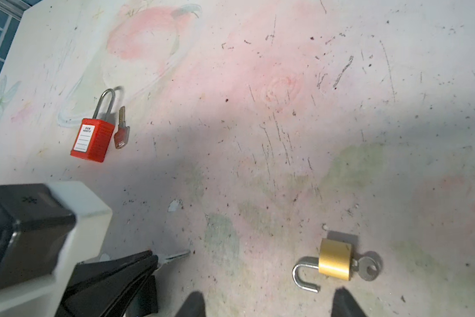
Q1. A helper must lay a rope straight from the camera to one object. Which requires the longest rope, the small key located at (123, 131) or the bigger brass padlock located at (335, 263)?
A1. the small key

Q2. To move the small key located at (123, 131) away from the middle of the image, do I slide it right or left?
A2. left

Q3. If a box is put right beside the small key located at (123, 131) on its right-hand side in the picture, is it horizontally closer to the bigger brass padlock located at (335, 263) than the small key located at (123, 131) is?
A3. yes

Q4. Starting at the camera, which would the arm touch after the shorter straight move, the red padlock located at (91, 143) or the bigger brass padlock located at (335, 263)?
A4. the bigger brass padlock

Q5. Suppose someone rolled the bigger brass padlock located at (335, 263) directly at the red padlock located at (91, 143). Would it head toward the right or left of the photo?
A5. left

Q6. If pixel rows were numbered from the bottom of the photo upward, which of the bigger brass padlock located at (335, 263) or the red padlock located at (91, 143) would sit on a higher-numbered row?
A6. the red padlock

